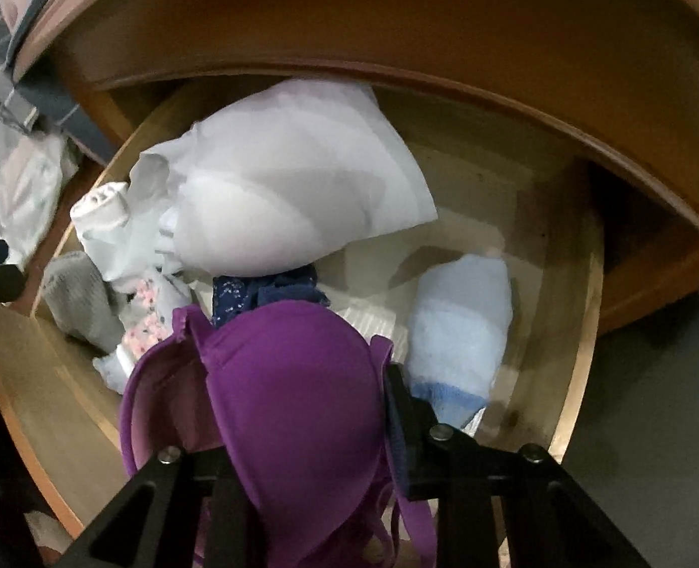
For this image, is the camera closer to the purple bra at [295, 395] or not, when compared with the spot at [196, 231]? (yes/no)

yes

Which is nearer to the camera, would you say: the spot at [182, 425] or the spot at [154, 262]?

the spot at [182, 425]

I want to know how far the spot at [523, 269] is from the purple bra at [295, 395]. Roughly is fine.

19 centimetres

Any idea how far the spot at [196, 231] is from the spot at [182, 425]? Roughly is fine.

9 centimetres

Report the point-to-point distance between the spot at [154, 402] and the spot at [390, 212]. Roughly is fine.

13 centimetres

